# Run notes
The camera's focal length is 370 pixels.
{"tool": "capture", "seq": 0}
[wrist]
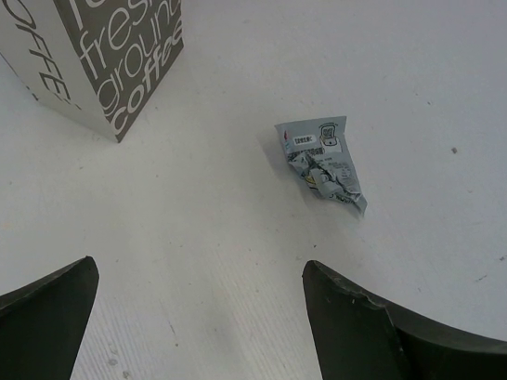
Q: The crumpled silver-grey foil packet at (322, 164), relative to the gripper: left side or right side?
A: Right.
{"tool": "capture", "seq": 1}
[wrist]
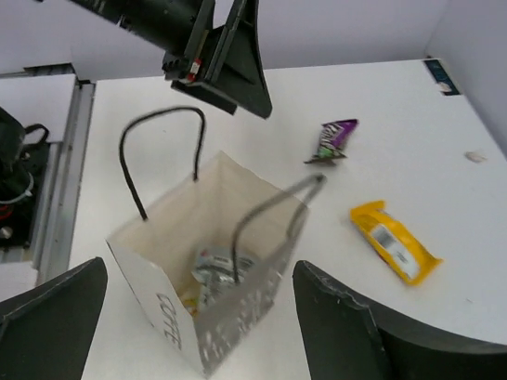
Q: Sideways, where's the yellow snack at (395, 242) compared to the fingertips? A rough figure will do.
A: 25 cm to the right.
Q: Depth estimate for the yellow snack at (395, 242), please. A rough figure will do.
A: 49 cm.
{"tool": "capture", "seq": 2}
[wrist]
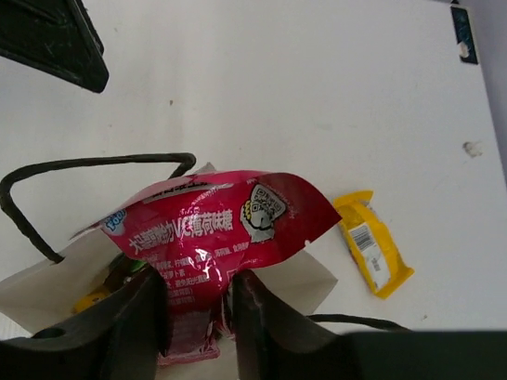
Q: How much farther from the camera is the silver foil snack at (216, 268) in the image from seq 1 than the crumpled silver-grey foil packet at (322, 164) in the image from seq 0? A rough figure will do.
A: 13 cm.
